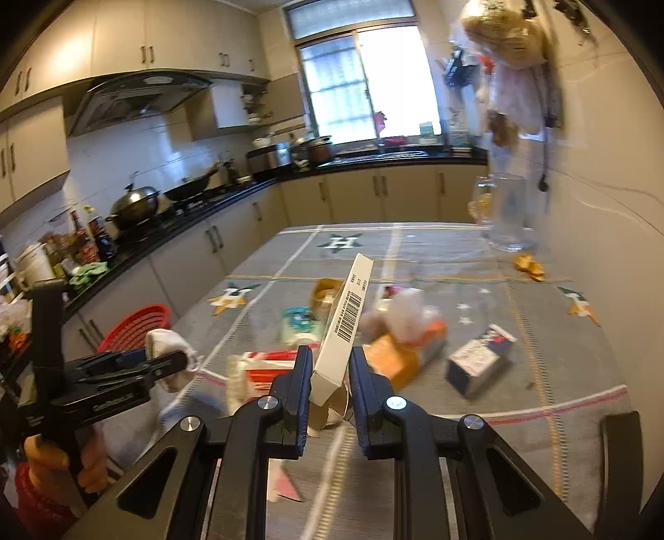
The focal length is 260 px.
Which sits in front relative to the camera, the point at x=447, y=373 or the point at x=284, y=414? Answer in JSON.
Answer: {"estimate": "point at x=284, y=414"}
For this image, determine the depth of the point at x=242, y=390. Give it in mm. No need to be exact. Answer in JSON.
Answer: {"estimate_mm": 216}
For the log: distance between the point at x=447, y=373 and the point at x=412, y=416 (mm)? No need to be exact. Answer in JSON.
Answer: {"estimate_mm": 193}
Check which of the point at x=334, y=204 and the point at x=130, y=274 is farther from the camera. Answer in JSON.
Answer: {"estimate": "point at x=334, y=204"}
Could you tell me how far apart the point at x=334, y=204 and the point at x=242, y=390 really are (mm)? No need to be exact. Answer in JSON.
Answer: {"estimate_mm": 1613}
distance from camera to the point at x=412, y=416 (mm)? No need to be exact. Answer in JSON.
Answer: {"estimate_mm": 67}
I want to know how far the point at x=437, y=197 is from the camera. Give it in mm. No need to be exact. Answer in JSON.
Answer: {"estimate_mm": 1406}
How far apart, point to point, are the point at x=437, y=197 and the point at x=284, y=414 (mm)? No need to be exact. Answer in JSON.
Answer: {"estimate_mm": 1618}
